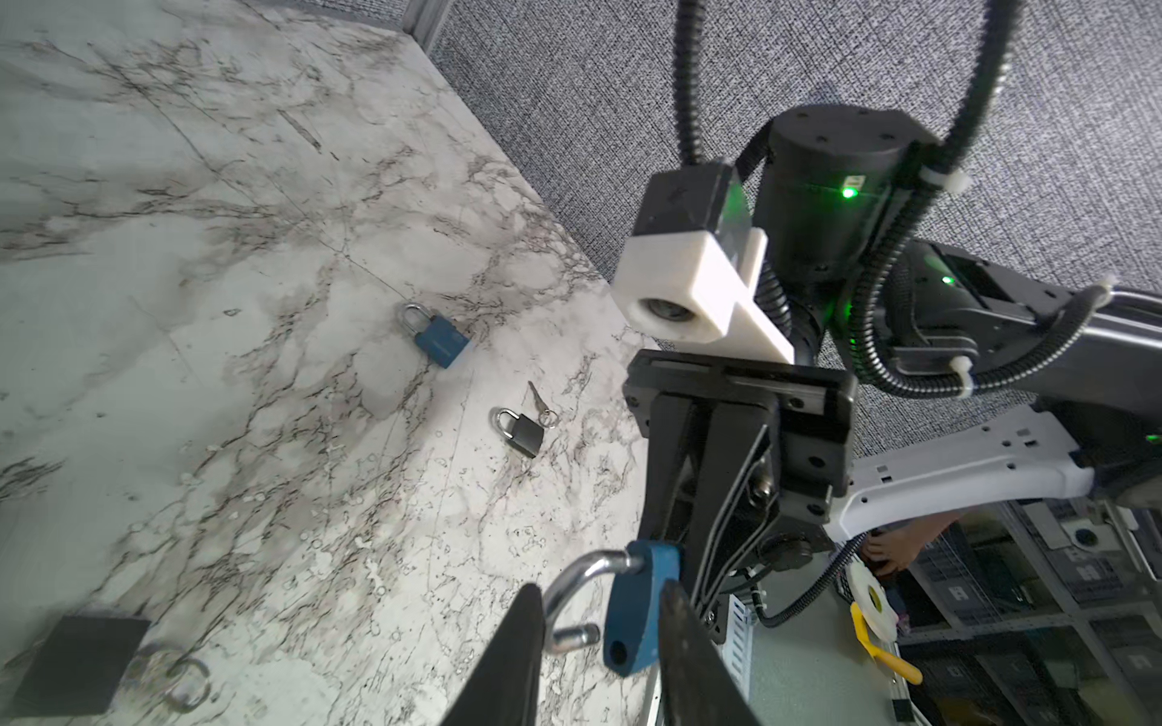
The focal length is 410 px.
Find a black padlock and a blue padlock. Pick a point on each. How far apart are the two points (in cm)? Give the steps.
Black padlock: at (526, 434), depth ≈ 38.1 cm
Blue padlock: at (442, 341), depth ≈ 35.9 cm
Offset across the image ≈ 10.7 cm
Depth offset = 38.1 - 35.9 = 2.2 cm
Straight-line distance = √(offset across the image² + depth offset²) = √(10.7² + 2.2²) = 10.9 cm
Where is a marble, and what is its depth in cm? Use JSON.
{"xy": [260, 482], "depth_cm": 24.0}
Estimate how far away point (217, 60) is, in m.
0.352
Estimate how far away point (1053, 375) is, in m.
0.246
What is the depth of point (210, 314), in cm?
26.2
